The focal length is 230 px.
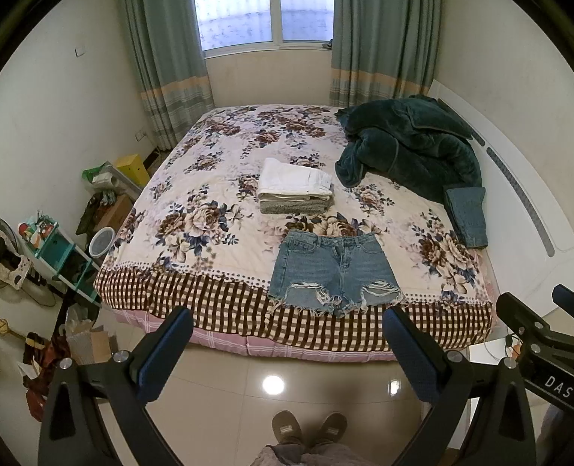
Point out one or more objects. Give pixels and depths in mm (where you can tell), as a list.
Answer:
- floral bed (195,226): 943 mm
- dark green blanket (409,143): 989 mm
- white headboard (529,196)

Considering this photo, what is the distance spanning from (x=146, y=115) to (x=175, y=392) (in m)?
2.563

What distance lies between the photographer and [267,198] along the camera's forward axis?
35.94 inches

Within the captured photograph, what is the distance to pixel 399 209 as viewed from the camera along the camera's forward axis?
0.991 meters

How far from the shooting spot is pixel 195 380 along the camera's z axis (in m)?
0.930

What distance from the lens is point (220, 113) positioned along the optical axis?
170.0 cm

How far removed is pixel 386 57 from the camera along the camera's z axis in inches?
52.18

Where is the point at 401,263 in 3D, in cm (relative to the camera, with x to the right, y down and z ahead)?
(44.4, 11.5, 80.9)

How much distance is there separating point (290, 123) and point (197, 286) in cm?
124.3

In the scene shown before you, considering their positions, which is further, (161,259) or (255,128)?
(255,128)

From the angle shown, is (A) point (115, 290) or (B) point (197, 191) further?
(B) point (197, 191)

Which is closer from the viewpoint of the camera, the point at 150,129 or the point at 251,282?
the point at 251,282

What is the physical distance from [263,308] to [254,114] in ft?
4.891

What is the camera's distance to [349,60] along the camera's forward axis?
4.640 ft

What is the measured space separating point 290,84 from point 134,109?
1.594m

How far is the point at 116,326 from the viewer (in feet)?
3.564

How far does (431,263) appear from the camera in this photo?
31.57 inches

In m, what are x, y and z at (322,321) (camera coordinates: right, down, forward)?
(0.113, 0.280, 0.685)
